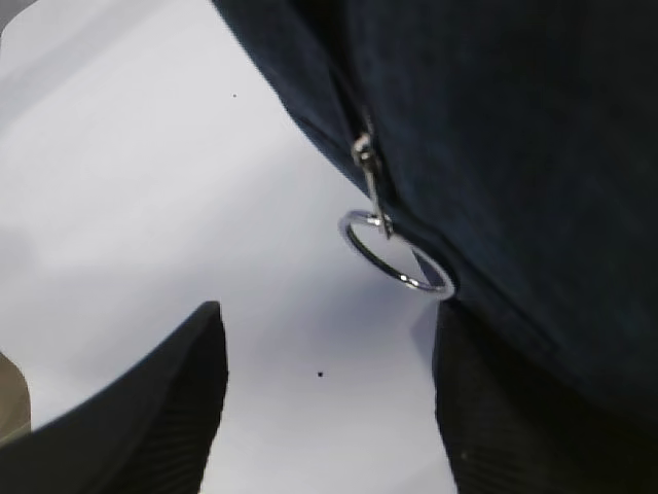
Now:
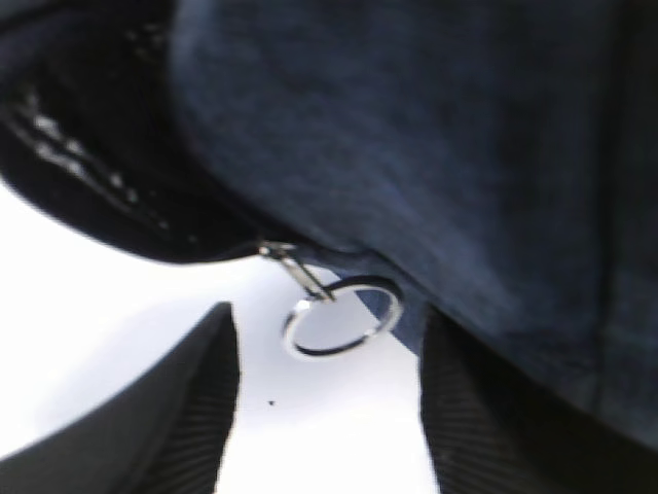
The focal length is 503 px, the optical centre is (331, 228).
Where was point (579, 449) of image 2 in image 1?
on the gripper
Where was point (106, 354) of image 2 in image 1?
[165, 306]
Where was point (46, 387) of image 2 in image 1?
[101, 329]
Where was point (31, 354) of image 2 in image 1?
[88, 296]
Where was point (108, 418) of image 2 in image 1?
on the gripper
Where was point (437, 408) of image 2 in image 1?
on the gripper
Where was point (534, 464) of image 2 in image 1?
on the gripper
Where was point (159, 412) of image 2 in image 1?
on the gripper
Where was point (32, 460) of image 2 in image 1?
on the gripper
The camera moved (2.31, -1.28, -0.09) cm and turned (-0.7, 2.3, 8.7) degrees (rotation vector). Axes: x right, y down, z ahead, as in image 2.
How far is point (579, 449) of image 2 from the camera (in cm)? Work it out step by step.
Same point in image 1: it moves with the camera, so can't triangulate
Depth by eye ≈ 6.4 cm
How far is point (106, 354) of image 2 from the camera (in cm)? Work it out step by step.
Same point in image 1: (165, 306)
Lens distortion: small
Without the rotation = (165, 306) rotated by (0.7, -2.3, -8.7) degrees = (156, 327)
Disparity in x = 156 - 106 = 50 px
Pixels from centre = 156 - 331 = -175 px
Depth = (focal length × move right - pixels from centre × move ahead) / disparity = (503 × 2.31 - (-175) × (-0.09)) / 50 = (1161.93 - 15.75) / 50 = 1146.18 / 50 = 22.9 cm
